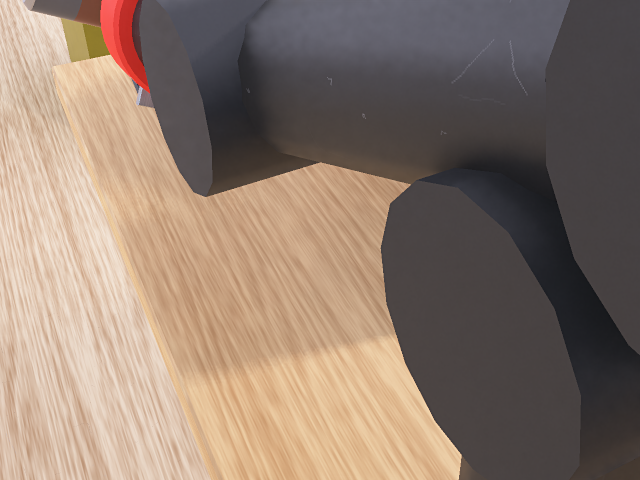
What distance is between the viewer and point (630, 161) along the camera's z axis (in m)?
0.134

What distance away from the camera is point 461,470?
0.272 m

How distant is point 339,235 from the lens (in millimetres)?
560

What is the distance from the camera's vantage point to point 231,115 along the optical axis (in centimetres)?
30.5

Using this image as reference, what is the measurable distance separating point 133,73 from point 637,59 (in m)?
0.363

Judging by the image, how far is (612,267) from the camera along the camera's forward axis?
0.478ft

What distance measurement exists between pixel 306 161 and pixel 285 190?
0.849ft

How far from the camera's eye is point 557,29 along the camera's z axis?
165mm

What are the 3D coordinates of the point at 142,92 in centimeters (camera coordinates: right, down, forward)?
(-10.5, -8.7, 50.0)

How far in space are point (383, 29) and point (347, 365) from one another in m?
0.275

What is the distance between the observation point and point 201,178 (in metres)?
0.334

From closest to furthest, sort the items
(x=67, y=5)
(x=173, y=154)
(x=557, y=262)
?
(x=557, y=262), (x=173, y=154), (x=67, y=5)

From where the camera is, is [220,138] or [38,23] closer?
[220,138]

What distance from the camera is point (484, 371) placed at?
0.653ft

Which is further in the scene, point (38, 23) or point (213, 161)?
point (38, 23)

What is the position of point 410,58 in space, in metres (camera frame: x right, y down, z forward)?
(0.022, -0.044, 0.207)

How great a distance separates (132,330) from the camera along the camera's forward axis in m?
1.646

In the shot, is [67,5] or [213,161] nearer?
[213,161]

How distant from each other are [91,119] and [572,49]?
0.600 meters

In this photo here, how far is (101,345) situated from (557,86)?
1557 millimetres

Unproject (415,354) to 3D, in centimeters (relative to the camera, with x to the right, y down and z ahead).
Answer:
(2.6, 3.1, 23.2)

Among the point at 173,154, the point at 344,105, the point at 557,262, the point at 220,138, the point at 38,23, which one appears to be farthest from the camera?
the point at 38,23

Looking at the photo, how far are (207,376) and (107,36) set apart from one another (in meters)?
0.194
